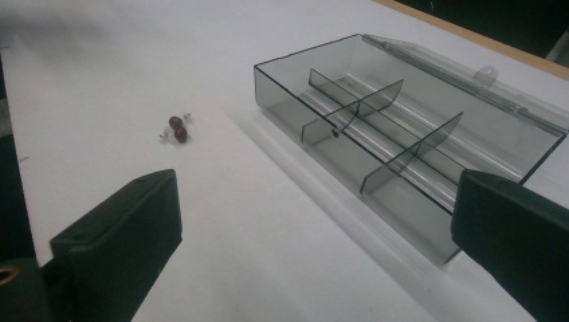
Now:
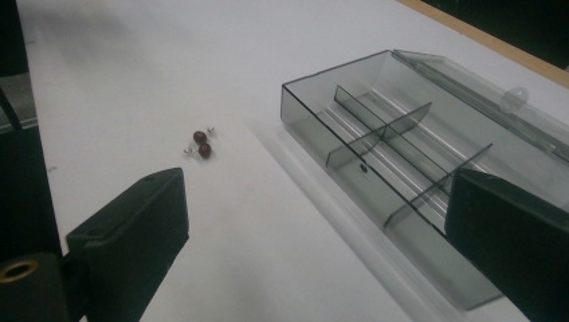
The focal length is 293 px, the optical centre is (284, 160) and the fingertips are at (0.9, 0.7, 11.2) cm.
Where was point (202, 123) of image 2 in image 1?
[178, 110]
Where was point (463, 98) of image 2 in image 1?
[432, 71]
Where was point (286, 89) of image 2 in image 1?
[258, 69]
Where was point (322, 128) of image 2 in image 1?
[295, 101]
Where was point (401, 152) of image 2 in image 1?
[377, 127]
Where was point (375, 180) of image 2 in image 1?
[348, 145]
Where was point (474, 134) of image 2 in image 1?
[446, 109]
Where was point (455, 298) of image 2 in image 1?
[436, 256]
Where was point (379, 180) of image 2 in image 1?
[354, 145]
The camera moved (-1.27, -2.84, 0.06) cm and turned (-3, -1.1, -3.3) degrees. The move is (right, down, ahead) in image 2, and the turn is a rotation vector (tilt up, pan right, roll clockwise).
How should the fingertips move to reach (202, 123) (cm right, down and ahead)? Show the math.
Same point in image 1: (178, 110)
Lens distortion: small
Corrected for the turn = (178, 110) rotated by (3, 1.1, 3.3) degrees = (187, 89)
Parallax in y = 89 − 123 = -34 px
Pixels from centre = 89 − 160 = -71 px
Depth = (focal length × move down − pixels from centre × move ahead) ÷ parallax = (293 × (-2.84) − (-71) × 0.06) ÷ (-34) = (-832.12 − (-4.26)) ÷ (-34) = -827.86 ÷ (-34) = 24.3 cm
Right of the camera = (x − centre x) × depth ÷ focal length = (202 − 284) × 24.3 ÷ 293 = -6.8 cm
Down from the camera = (y − centre y) × depth ÷ focal length = (123 − 160) × 24.3 ÷ 293 = -3.1 cm
From the fingertips = (right, down, depth) − fingertips = (-6.8, -3.1, 24.3) − (0.9, 0.7, 11.2) = (-7.7, -3.8, 13.1) cm
Would the fingertips close on that exact spot? no
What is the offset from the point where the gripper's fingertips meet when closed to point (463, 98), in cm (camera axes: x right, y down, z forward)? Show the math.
Same point in image 1: (432, 71)
Lens distortion: small
Corrected for the turn = (432, 71) rotated by (3, 1.1, 3.3) degrees = (447, 62)
Parallax in y = 62 − 98 = -36 px
Pixels from centre = 62 − 160 = -98 px
Depth = (focal length × move down − pixels from centre × move ahead) ÷ parallax = (293 × (-2.84) − (-98) × 0.06) ÷ (-36) = (-832.12 − (-5.88)) ÷ (-36) = -826.24 ÷ (-36) = 23.0 cm
Right of the camera ≈ 14.3 cm
Down from the camera ≈ -4.9 cm
From the fingertips = (right, down, depth) − fingertips = (14.3, -4.9, 23.0) − (0.9, 0.7, 11.2) = (13.4, -5.6, 11.8) cm
Would the fingertips close on that exact spot? no
